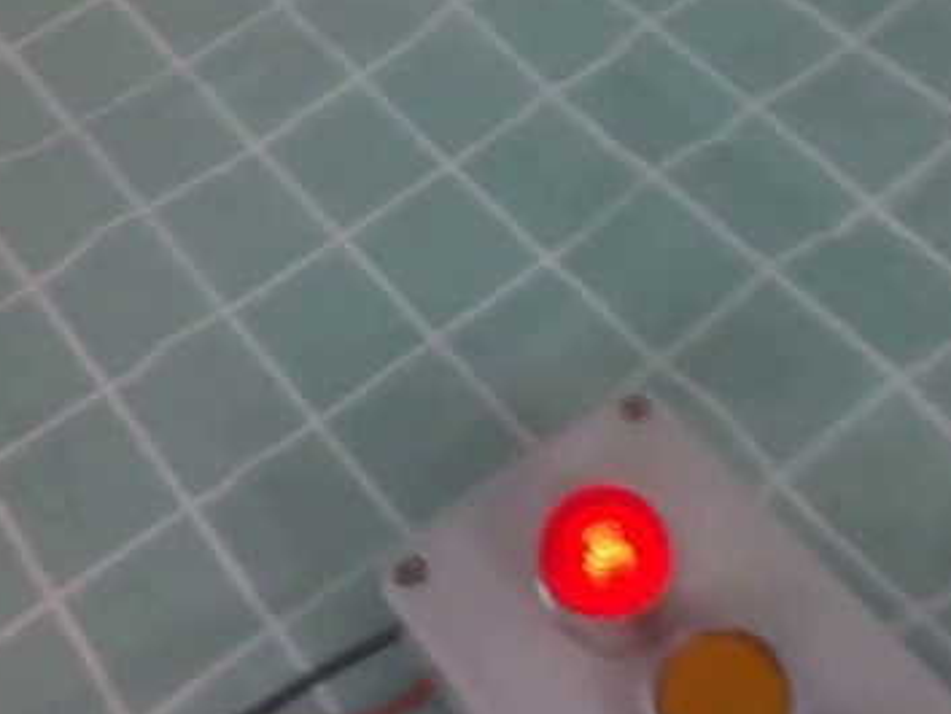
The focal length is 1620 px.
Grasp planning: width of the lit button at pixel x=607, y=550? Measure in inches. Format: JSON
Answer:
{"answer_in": 1.0}
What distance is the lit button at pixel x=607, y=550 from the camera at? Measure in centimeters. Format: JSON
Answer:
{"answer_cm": 32.2}
